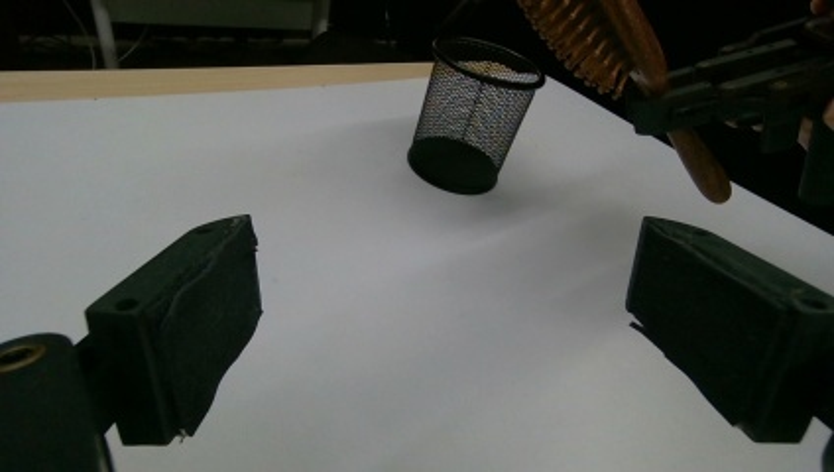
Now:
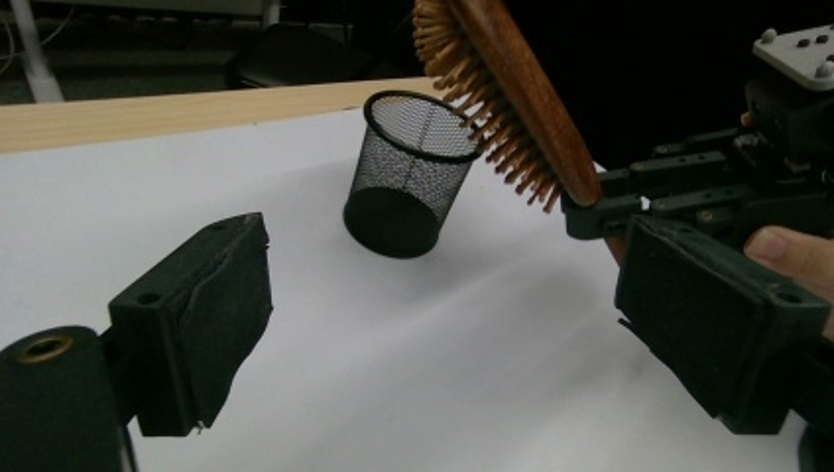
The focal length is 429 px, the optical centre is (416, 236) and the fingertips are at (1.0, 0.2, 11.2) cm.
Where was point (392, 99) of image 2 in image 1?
[458, 42]
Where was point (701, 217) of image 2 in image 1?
[774, 86]
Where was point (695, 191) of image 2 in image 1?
[765, 70]
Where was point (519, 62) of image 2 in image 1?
out of view
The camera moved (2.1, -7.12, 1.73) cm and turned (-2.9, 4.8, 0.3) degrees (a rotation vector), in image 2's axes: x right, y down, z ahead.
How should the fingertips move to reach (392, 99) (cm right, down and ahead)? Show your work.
Match in image 1: (458, 42)
Lens distortion: small
With the camera's turn undone = (458, 42) rotated by (2.9, -4.8, -0.3) degrees = (421, 16)
Shift in y = 16 - 99 = -83 px
Pixels from centre = 16 - 236 = -220 px
Depth = (focal length * move down - pixels from centre * move ahead) / shift = (429 * (-7.12) - (-220) * 1.73) / (-83) = (-3054.48 - (-380.6)) / (-83) = -2673.88 / (-83) = 32.2 cm
Right of the camera = (x - centre x) * depth / focal length = (392 - 416) * 32.2 / 429 = -1.8 cm
Down from the camera = (y - centre y) * depth / focal length = (99 - 236) * 32.2 / 429 = -10.3 cm
From the fingertips = (right, down, depth) - fingertips = (-1.8, -10.3, 32.2) - (1.0, 0.2, 11.2) = (-2.8, -10.5, 21.0) cm
Would the fingertips close on that exact spot? no
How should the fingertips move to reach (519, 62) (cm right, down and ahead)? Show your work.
Match in image 1: out of view, so can't triangulate
Estimated depth: about 18.0 cm
Right of the camera = (x - centre x) * depth / focal length = (519 - 416) * 18.0 / 429 = 4.3 cm
Down from the camera = (y - centre y) * depth / focal length = (62 - 236) * 18.0 / 429 = -7.3 cm
From the fingertips = (right, down, depth) - fingertips = (4.3, -7.3, 18.0) - (1.0, 0.2, 11.2) = (3.3, -7.5, 6.8) cm
Would the fingertips close on that exact spot? no
